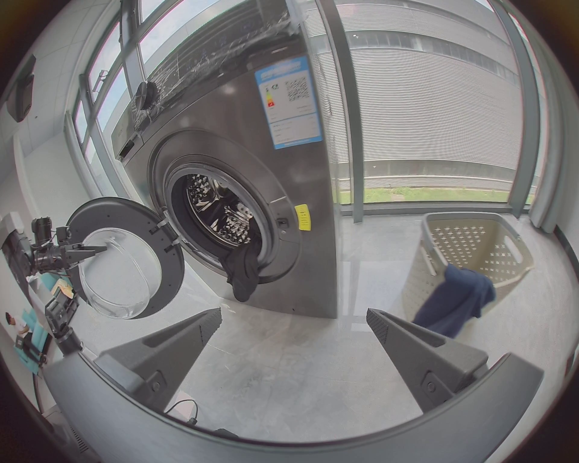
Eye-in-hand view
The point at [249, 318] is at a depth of 0.629 m.
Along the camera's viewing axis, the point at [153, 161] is 0.281 m out.
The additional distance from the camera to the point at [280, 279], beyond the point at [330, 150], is 0.233 m.
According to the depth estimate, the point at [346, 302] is 0.596 m from the camera.
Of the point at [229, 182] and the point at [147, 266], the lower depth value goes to the point at [229, 182].
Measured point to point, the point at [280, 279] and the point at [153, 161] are 0.455 m apart.
